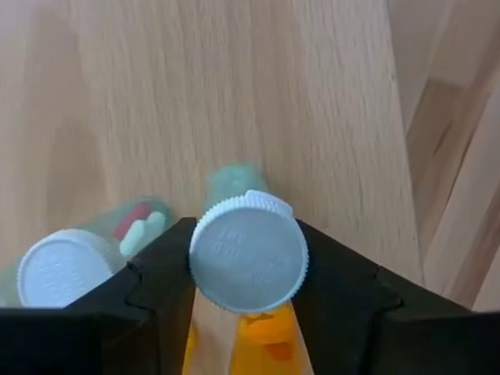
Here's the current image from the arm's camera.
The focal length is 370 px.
[request] Width of the white cap at (247, 244) greater than 4.4 cm?
[reply] no
[request] What depth does the camera see the white cap at (247, 244) at in centimeters? Round it. Digits only.
[reply] 8
